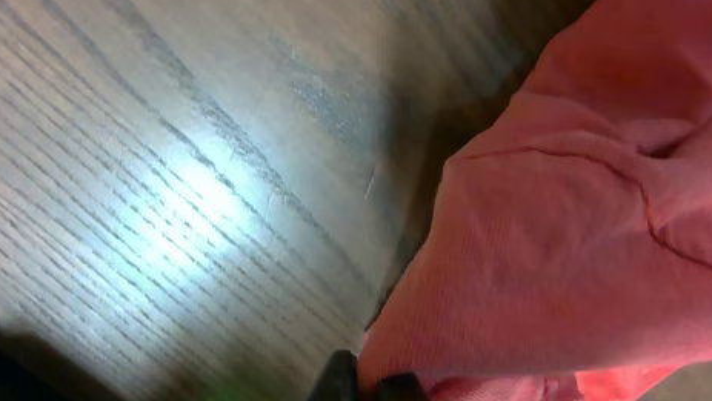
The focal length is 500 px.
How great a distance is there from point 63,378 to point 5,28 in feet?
0.463

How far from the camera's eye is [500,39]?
0.603 feet

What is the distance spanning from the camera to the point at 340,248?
202 millimetres

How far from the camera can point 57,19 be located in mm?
179

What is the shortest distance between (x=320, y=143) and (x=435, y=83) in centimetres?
4.9

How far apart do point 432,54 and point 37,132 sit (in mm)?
150

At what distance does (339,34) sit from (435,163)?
6.1cm

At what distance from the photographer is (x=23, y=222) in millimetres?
196

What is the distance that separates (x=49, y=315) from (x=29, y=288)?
0.014 metres

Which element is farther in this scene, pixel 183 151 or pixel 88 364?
pixel 88 364

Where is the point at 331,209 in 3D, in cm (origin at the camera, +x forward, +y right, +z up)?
(19.8, -1.0, -0.4)

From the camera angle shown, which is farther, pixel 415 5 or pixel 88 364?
pixel 88 364

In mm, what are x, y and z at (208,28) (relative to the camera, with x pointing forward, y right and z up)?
(181, -53, 62)

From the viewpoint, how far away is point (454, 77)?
0.613 feet

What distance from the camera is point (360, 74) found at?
18.6 centimetres

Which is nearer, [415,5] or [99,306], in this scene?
[415,5]

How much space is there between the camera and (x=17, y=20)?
178 millimetres

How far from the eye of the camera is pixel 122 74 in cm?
18.4

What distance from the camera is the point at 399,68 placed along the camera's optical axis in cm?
18.6

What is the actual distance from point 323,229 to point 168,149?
6.7 centimetres

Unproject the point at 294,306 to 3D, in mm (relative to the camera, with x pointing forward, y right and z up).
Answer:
(207, -25, -44)
